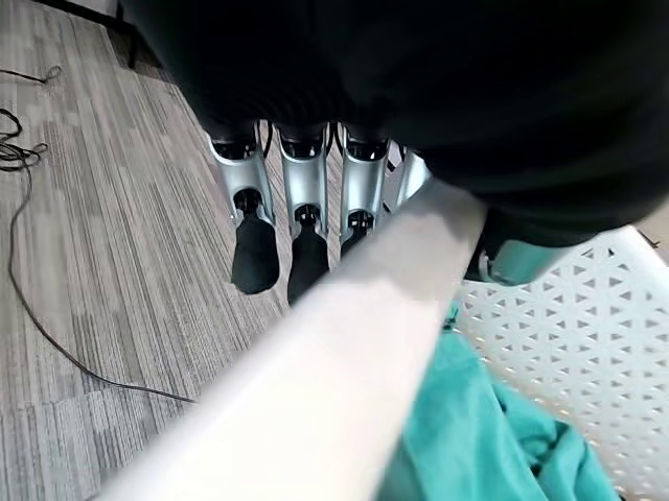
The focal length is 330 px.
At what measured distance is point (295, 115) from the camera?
7.5 centimetres

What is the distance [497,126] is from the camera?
5.5 centimetres

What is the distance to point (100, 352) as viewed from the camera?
63.0 cm

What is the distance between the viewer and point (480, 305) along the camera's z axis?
24.0 centimetres

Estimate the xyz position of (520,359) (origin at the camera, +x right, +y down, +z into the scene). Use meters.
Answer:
(0.133, 0.067, 0.245)

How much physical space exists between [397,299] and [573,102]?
0.138 feet

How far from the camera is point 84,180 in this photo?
86.4cm

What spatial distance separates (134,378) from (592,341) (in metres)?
0.708

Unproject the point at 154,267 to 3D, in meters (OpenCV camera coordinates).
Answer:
(-0.450, -0.005, 0.783)

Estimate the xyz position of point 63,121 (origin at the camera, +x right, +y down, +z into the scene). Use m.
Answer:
(-0.805, -0.429, 0.938)

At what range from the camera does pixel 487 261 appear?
0.306 feet

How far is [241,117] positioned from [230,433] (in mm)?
70

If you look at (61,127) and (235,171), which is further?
(61,127)

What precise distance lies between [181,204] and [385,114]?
992mm

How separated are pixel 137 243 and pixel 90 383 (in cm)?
35.2

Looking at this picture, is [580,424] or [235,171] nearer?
[235,171]

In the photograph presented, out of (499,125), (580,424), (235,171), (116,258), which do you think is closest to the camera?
(499,125)

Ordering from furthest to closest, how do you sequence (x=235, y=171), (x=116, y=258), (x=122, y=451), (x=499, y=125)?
1. (x=116, y=258)
2. (x=122, y=451)
3. (x=235, y=171)
4. (x=499, y=125)

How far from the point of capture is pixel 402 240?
7.3 cm

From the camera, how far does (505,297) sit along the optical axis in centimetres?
22.9

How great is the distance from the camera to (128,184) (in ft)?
2.952

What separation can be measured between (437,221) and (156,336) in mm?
753

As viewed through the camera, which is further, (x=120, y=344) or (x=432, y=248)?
(x=120, y=344)
